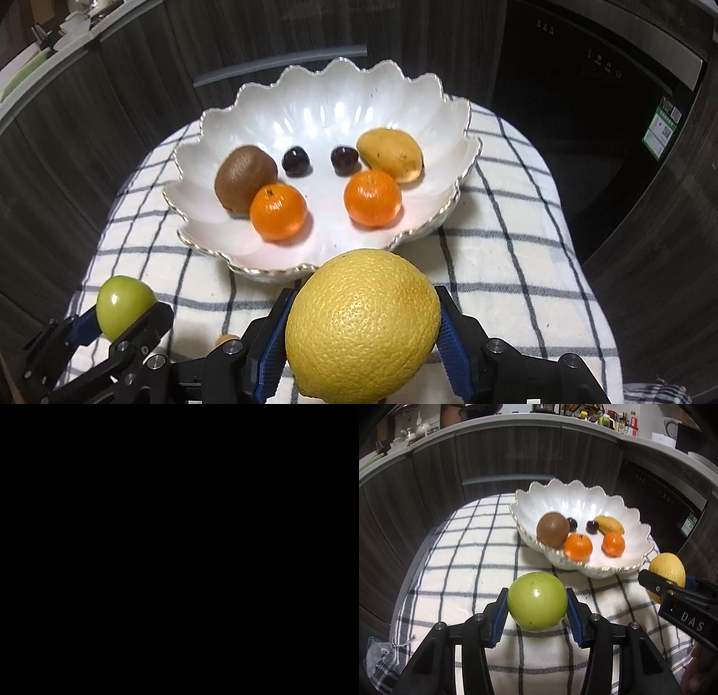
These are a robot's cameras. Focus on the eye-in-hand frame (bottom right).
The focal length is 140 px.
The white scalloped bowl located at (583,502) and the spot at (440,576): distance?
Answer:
About 372 millimetres, straight-line.
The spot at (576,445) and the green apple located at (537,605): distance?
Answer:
About 841 millimetres, straight-line.
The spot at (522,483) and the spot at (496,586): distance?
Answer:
About 733 millimetres, straight-line.
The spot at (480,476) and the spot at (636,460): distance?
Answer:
About 902 millimetres, straight-line.
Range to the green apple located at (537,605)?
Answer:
86 millimetres from the camera.
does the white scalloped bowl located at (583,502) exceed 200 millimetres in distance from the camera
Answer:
Yes.
